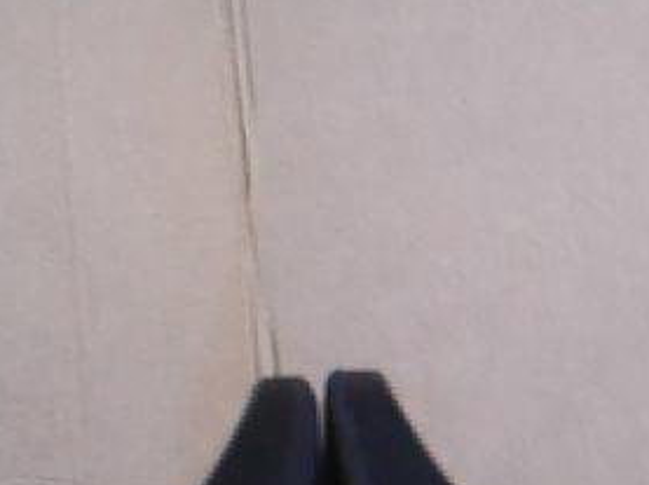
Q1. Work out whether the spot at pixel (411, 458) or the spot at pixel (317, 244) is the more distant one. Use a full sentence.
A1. From the camera's viewpoint, the farther of the spot at pixel (411, 458) and the spot at pixel (317, 244) is the spot at pixel (317, 244).

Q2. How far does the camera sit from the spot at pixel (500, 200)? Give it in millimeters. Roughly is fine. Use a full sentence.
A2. The spot at pixel (500, 200) appears at a camera distance of 351 millimeters.

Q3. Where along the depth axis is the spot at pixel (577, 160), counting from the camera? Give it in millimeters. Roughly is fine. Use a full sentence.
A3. Along the camera's viewing axis, the spot at pixel (577, 160) is 355 millimeters out.

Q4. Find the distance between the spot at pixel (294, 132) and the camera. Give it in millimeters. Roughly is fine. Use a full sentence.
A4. The distance from the camera to the spot at pixel (294, 132) is 347 millimeters.

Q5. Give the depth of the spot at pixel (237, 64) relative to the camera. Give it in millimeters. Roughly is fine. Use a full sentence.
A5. The spot at pixel (237, 64) has a depth from the camera of 349 millimeters.

